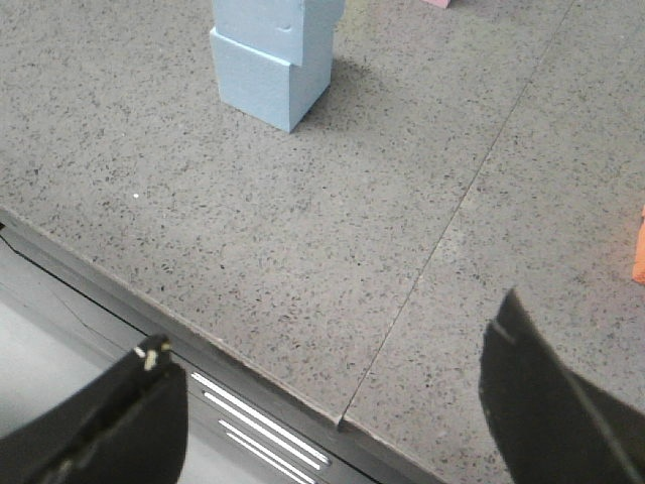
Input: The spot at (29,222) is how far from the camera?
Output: Around 301 millimetres
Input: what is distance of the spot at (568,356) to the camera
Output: Around 278 millimetres
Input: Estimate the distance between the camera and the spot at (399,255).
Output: Around 305 millimetres
